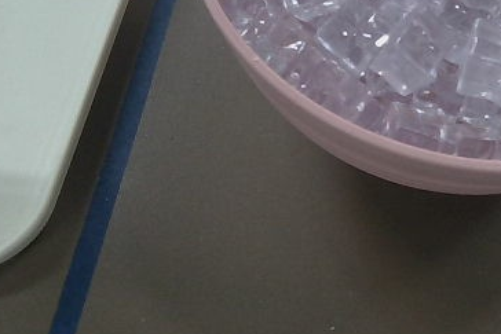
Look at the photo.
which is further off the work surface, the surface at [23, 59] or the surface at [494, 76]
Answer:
surface at [494, 76]
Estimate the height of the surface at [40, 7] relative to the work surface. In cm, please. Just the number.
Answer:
0.0
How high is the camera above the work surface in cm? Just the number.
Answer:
25.9
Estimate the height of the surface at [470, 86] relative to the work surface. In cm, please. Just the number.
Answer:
5.9
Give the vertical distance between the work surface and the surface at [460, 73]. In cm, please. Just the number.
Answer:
6.1
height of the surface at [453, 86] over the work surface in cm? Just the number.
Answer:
5.4
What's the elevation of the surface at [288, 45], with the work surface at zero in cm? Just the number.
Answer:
6.3
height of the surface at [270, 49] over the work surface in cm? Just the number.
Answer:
6.5
